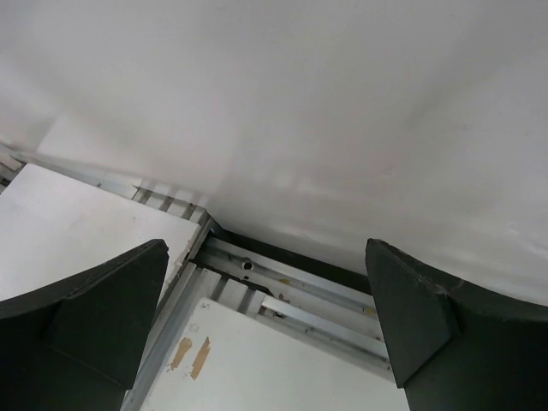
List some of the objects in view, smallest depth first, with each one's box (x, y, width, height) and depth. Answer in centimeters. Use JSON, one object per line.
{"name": "white board", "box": [0, 0, 548, 305], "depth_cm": 16.3}
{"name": "white board", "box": [141, 299, 267, 112], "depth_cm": 26.8}
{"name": "white board", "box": [0, 164, 199, 137], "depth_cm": 36.9}

